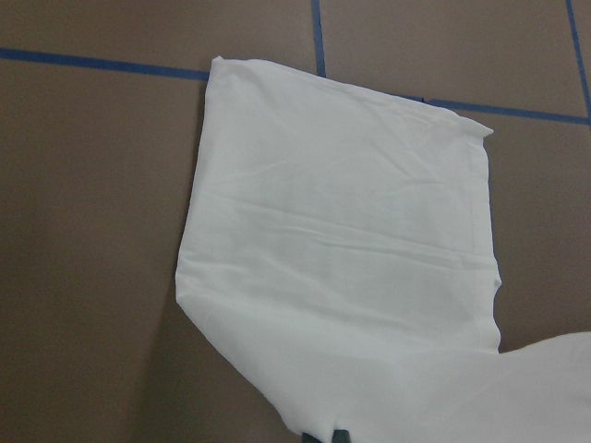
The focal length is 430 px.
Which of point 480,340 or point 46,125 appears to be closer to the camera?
point 46,125

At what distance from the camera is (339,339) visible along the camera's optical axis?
0.407 metres

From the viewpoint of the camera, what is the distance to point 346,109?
0.468m

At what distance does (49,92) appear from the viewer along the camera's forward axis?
383mm

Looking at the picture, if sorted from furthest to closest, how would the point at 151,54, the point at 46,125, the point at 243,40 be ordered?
1. the point at 243,40
2. the point at 151,54
3. the point at 46,125

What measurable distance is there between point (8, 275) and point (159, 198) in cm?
13.3

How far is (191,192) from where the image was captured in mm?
401

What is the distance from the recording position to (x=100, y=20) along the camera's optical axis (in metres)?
0.411

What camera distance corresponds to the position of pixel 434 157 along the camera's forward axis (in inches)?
19.26

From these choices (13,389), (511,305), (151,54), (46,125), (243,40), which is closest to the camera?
(13,389)

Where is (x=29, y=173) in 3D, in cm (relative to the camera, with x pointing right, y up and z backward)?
(-22.7, 4.3, -36.4)

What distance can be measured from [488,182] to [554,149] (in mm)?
124

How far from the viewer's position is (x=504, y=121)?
53.8 cm

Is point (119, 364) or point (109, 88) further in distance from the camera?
point (109, 88)

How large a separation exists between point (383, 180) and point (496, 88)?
0.219 metres

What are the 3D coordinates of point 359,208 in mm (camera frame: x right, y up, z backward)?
(67, 17, -449)

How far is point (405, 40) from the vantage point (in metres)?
0.516

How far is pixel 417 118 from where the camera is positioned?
1.619 feet

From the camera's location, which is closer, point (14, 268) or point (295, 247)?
point (14, 268)

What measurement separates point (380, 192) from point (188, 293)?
22.4cm

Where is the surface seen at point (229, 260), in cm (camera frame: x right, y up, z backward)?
(-6.1, -3.4, -39.6)

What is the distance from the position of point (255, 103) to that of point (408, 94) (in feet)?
0.610

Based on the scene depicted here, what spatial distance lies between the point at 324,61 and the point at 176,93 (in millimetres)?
167
